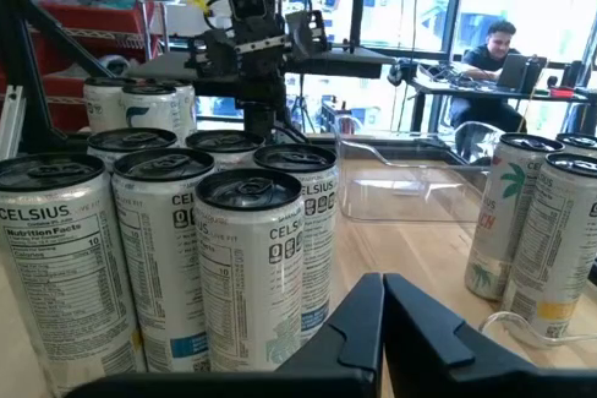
Question: how far is the soda can at 581,179 away from the gripper tips
[centimeters]
Answer: About 22.9 cm

